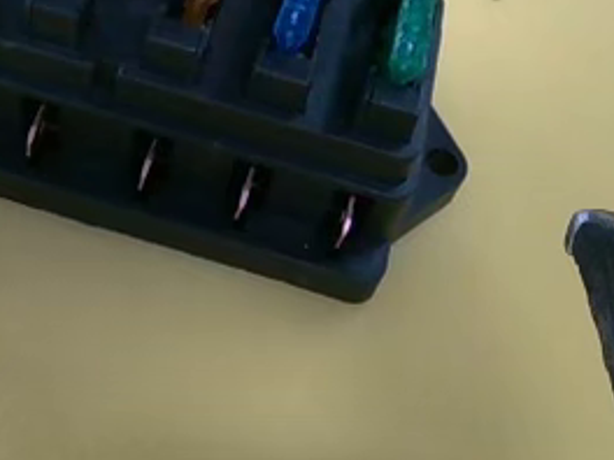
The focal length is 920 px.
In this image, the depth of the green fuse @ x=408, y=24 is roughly 13.2 centimeters.
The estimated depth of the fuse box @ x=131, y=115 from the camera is 12.9 centimeters.
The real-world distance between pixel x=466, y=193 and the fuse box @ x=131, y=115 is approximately 6.2 centimeters.
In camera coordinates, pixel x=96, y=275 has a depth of 14.0 centimeters.
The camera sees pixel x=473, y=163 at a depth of 16.6 centimeters.
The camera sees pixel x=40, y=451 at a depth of 12.1 centimeters.
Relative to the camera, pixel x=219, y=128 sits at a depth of 13.0 centimeters.
